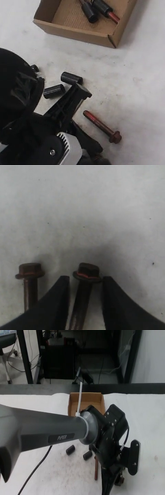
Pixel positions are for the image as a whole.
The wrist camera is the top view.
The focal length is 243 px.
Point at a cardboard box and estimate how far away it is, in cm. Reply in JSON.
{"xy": [75, 30], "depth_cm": 38.7}
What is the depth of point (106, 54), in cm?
40.1
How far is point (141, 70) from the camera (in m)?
0.372
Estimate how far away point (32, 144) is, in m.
0.222
